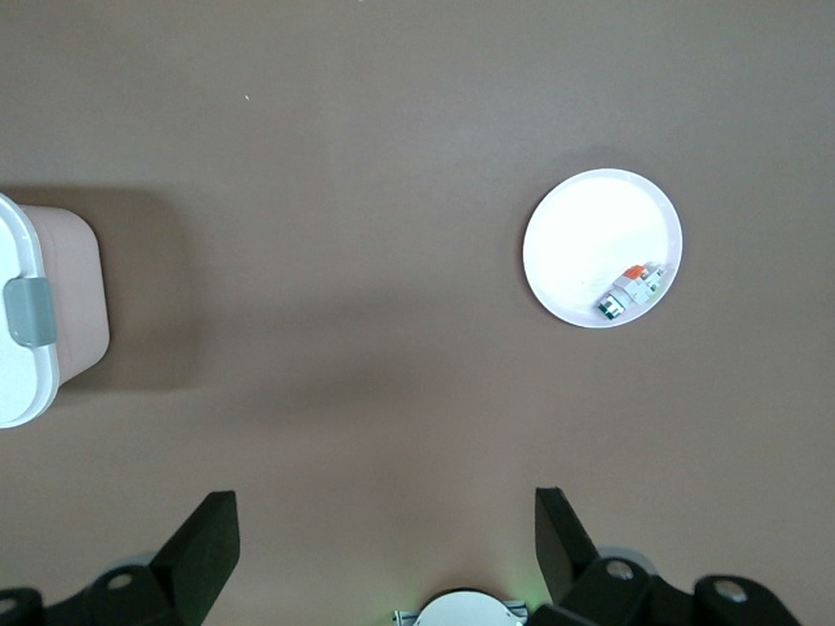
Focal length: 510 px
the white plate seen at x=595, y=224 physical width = 0.186 m.
